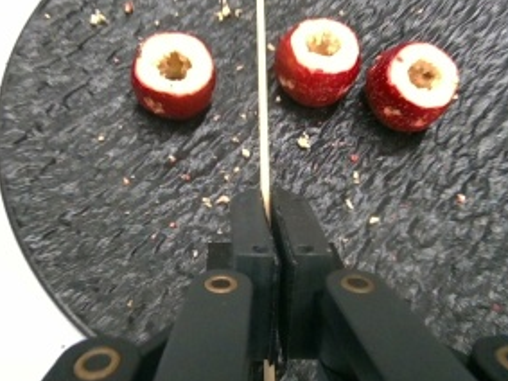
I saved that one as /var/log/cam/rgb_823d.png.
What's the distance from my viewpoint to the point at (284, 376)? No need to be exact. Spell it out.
Nine centimetres
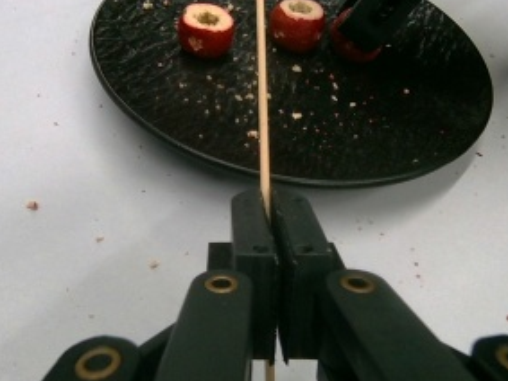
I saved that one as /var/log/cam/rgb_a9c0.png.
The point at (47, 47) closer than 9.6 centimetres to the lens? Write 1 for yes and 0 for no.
0
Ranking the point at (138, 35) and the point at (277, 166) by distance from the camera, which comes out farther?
The point at (138, 35)
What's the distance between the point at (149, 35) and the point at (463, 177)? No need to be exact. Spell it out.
Eighteen centimetres
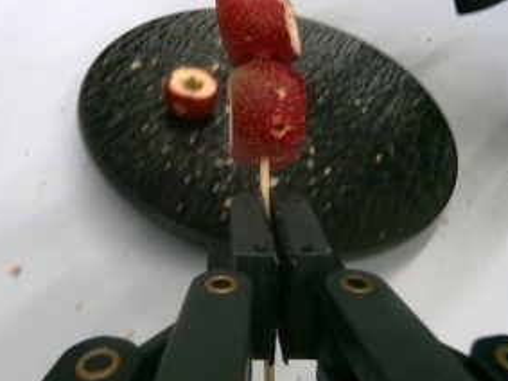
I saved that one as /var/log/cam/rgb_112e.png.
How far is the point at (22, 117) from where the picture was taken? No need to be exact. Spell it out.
Twenty-one centimetres
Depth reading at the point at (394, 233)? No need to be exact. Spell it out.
Eighteen centimetres
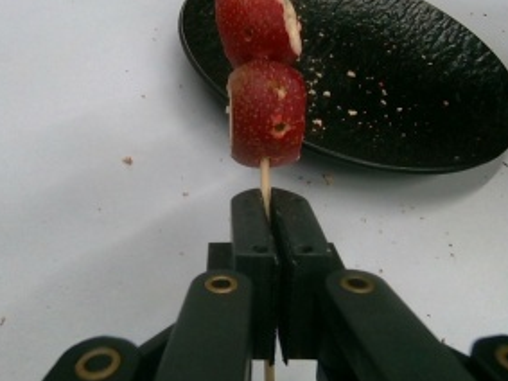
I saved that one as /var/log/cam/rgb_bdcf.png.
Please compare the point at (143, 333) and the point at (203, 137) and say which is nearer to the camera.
The point at (143, 333)
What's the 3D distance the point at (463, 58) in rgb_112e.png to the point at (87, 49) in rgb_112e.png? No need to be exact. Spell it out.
Thirty centimetres
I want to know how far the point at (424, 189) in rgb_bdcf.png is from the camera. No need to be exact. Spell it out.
Twenty-one centimetres
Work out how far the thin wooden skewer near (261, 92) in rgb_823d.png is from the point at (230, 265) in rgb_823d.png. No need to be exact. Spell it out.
Nine centimetres
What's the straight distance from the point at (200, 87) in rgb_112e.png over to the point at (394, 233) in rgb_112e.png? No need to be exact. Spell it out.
Thirteen centimetres
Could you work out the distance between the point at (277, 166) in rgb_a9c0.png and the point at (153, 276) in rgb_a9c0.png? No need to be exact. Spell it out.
Six centimetres
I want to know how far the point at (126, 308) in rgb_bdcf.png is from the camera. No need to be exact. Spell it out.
Fourteen centimetres
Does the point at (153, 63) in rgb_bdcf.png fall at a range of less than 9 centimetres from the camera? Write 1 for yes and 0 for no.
0
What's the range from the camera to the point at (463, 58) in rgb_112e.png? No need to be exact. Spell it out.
Thirty-four centimetres
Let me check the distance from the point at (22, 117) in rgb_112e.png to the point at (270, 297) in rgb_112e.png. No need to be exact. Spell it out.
Twenty centimetres
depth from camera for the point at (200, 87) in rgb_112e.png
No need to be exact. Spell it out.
Twenty-two centimetres
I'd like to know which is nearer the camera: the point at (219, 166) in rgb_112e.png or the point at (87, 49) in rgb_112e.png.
The point at (219, 166) in rgb_112e.png
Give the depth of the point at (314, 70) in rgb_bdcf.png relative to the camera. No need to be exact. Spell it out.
Twenty-four centimetres
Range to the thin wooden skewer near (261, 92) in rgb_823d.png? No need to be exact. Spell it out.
Fifteen centimetres
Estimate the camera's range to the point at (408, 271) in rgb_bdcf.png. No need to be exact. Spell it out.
Seventeen centimetres
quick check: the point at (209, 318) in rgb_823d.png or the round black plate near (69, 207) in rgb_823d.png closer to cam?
The point at (209, 318) in rgb_823d.png
